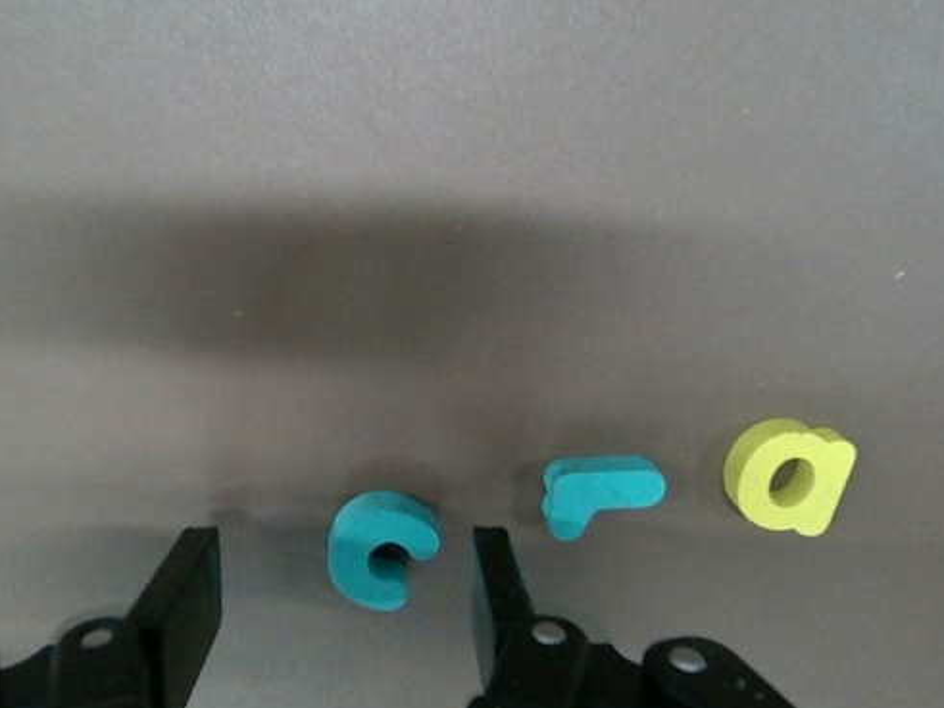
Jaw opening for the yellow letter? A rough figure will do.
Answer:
3 centimetres
